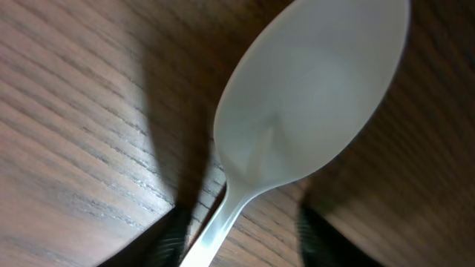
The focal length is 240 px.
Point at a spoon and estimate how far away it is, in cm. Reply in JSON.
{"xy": [307, 86], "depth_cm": 6.4}
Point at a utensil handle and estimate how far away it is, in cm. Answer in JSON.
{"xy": [200, 255], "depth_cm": 10.4}
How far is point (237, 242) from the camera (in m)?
0.105
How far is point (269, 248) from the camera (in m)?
0.107
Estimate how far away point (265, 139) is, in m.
0.073
